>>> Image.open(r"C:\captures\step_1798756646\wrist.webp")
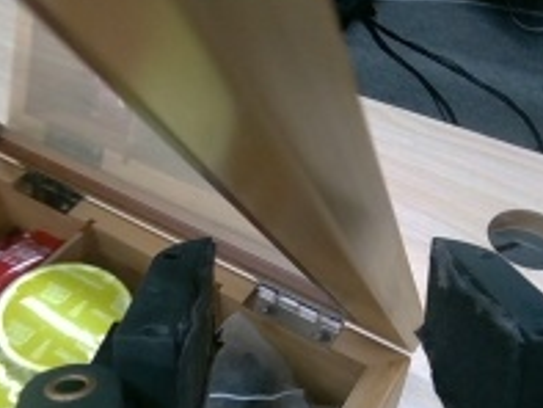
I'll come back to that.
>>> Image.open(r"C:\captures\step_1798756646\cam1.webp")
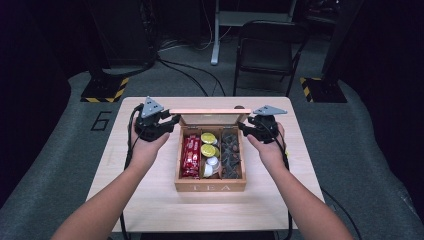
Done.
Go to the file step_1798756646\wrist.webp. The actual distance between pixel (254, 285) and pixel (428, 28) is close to 1754 mm.
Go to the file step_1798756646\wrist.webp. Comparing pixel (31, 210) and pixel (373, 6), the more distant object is pixel (373, 6).
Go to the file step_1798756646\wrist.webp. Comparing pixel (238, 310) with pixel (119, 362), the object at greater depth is pixel (238, 310).
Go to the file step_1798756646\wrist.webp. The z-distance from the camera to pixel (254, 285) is 240 mm.
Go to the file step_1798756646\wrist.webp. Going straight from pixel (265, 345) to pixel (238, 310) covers 26 mm.
